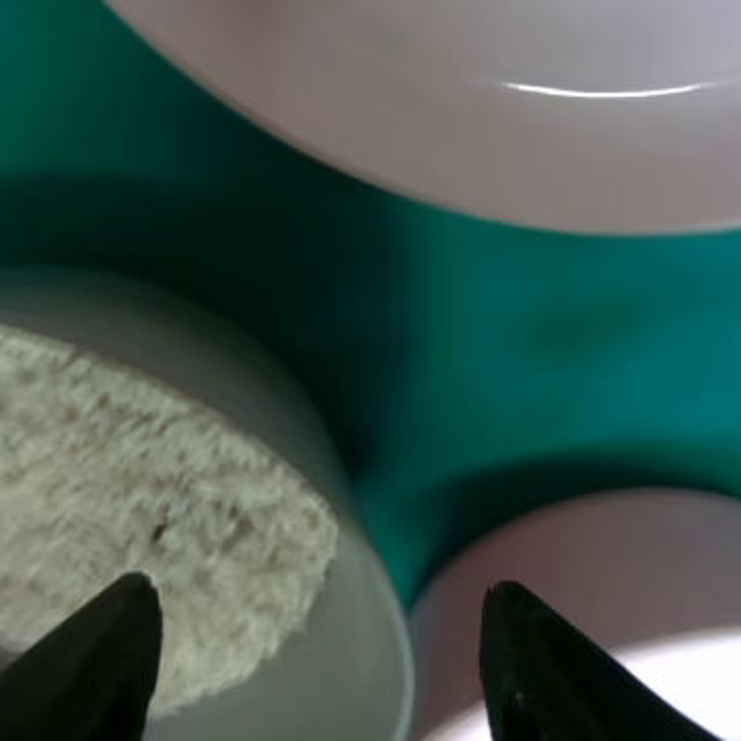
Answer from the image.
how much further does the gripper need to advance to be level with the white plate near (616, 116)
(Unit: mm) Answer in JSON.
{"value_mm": 30}
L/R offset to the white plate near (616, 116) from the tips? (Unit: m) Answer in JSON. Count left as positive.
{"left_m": -0.042}
